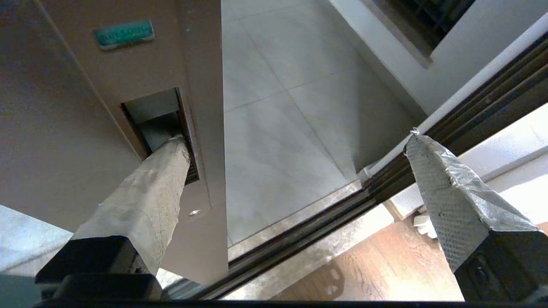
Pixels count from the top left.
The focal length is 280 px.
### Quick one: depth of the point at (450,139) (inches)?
33.1 in

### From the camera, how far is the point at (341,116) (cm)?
153.2 cm

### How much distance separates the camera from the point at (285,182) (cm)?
130.9 cm

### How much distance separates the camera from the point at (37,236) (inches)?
41.3 in

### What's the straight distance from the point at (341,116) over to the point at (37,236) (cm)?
144.9 cm

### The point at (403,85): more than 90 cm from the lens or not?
yes

